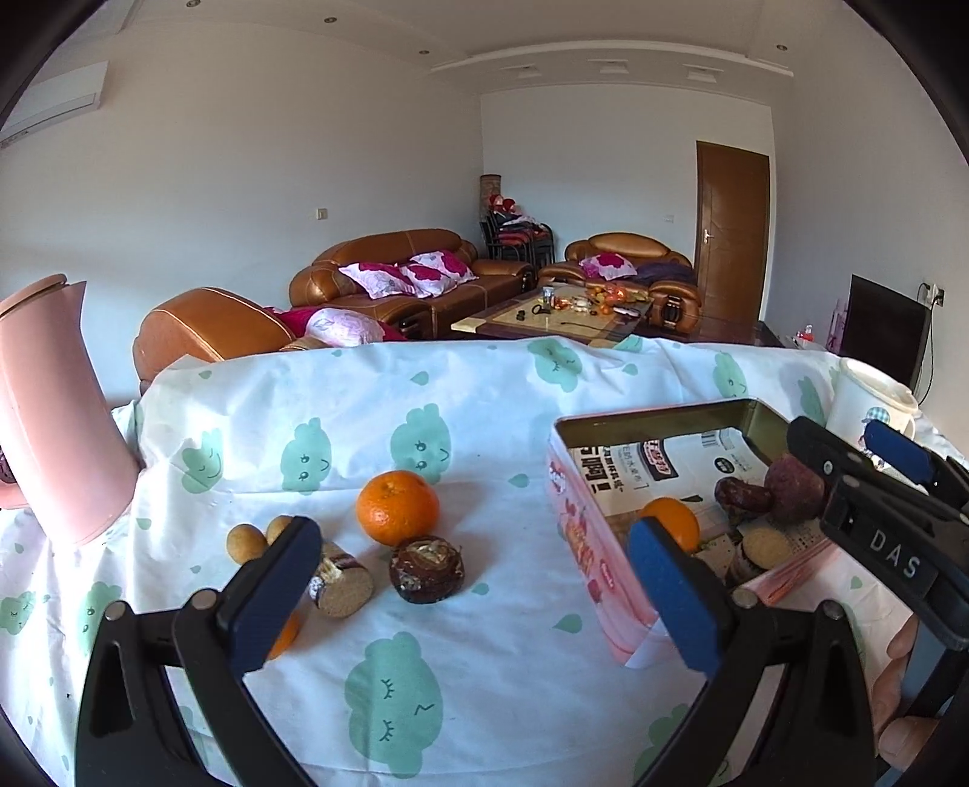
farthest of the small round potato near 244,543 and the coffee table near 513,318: coffee table
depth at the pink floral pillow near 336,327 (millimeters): 1235
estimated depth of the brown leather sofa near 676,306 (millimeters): 2804
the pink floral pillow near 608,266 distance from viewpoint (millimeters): 3149
